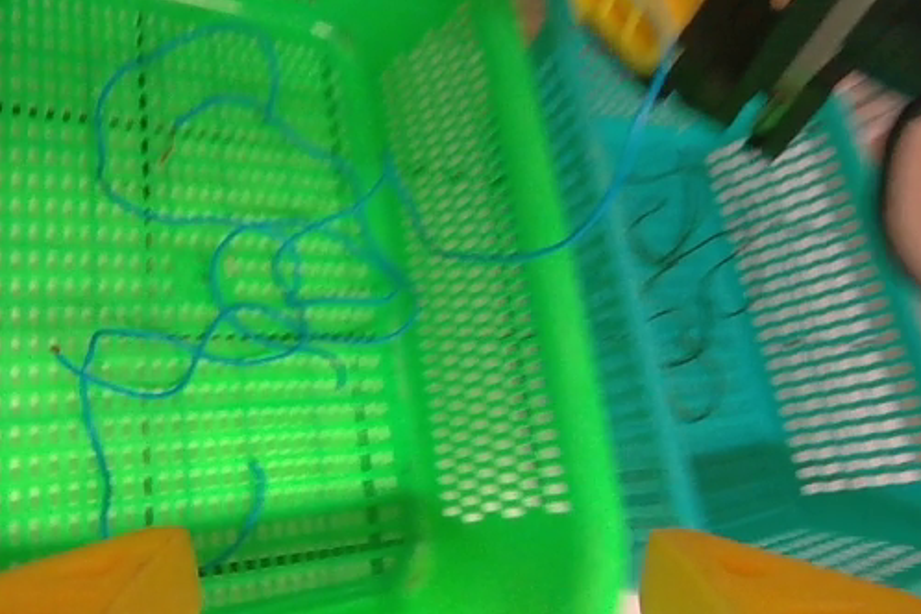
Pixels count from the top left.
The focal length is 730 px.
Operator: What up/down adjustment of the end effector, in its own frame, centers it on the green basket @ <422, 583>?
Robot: down: 19.1 centimeters
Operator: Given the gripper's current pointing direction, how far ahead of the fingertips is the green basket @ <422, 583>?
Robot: 16.9 centimeters
